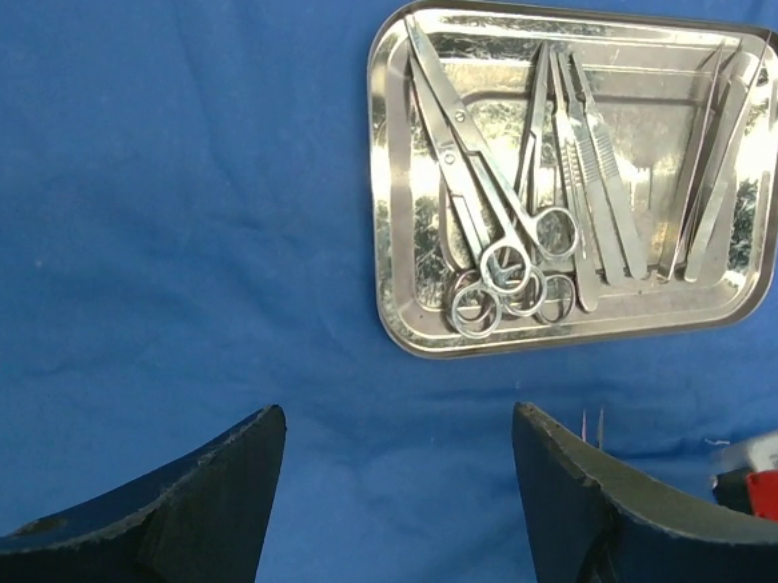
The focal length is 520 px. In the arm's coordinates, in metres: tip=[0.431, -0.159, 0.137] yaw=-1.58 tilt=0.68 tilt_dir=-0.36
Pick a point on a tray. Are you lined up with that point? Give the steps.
Tray: pixel (379, 200)
Where the gripper would land, going straight down: (346, 328)
Error right in the picture: about 0.017 m
Error up in the picture: about 0.061 m
Picture right, in the arm's axes = (cos(yaw), sin(yaw)) = (cos(-1.58), sin(-1.58)) = (-0.009, -1.000)
Picture up, in the arm's axes = (-sin(yaw), cos(yaw)) = (1.000, -0.009)
Move = error right * picture right + error up * picture up = 0.017 * (-0.009, -1.000) + 0.061 * (1.000, -0.009) = (0.061, -0.018) m
Goal = tip + move = (0.431, -0.159) + (0.061, -0.018) = (0.492, -0.177) m
Distance to move = sqrt(0.061^2 + (-0.018)^2) = 0.064 m
Lined up (within 0.02 m)? 0.064 >= 0.02, so no
